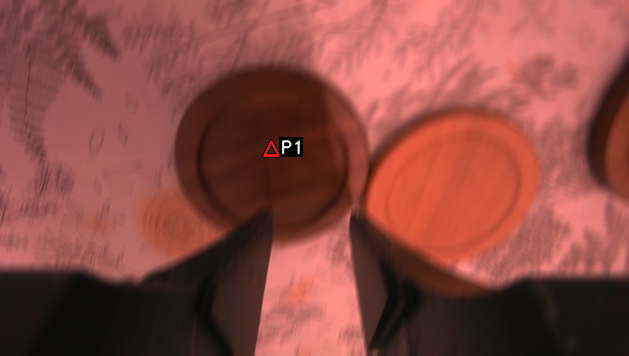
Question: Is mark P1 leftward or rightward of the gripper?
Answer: left

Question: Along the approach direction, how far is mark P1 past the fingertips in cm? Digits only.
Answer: 2.4

